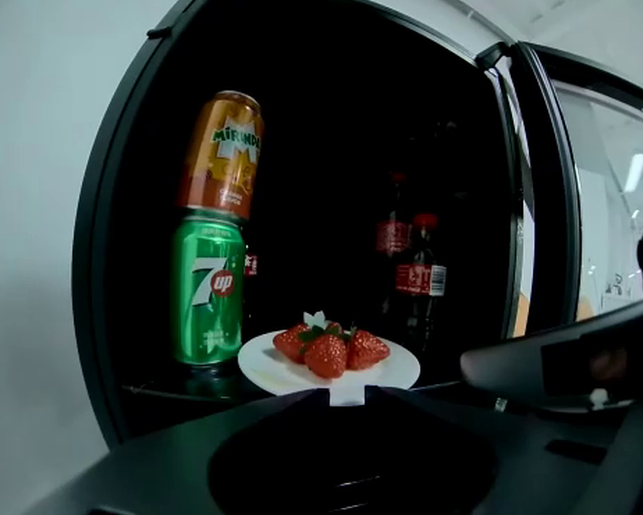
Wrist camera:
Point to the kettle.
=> There isn't a kettle in this view.
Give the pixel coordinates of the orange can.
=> x=220, y=155
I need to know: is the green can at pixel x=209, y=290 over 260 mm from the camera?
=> No.
